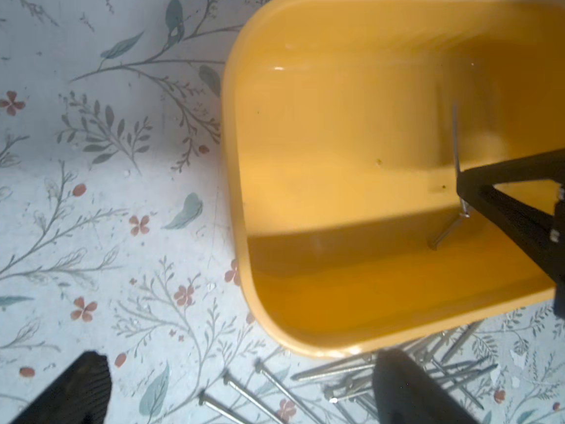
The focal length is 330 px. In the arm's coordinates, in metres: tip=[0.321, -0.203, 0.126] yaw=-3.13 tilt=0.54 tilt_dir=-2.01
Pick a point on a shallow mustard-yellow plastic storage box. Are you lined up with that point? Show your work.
Shallow mustard-yellow plastic storage box: at (351, 68)
Going straight down, the gripper lands at: (190, 269)
Offset right in the image ≈ 0.108 m
Offset up in the image ≈ 0.123 m
Image right, in the arm's axes = (cos(yaw), sin(yaw)) = (cos(-3.13), sin(-3.13)) = (-1.000, -0.012)
Image up, in the arm's axes = (-sin(yaw), cos(yaw)) = (0.012, -1.000)
Move = offset right × image right + offset up × image up = 0.108 × (-1.000, -0.012) + 0.123 × (0.012, -1.000) = (-0.107, -0.124) m
Goal = tip + move = (0.321, -0.203) + (-0.107, -0.124) = (0.214, -0.327) m
Length of the move = √((-0.107)² + (-0.124)²) = 0.164 m
Lined up (within 0.02 m)? 0.164 ≥ 0.02, so no
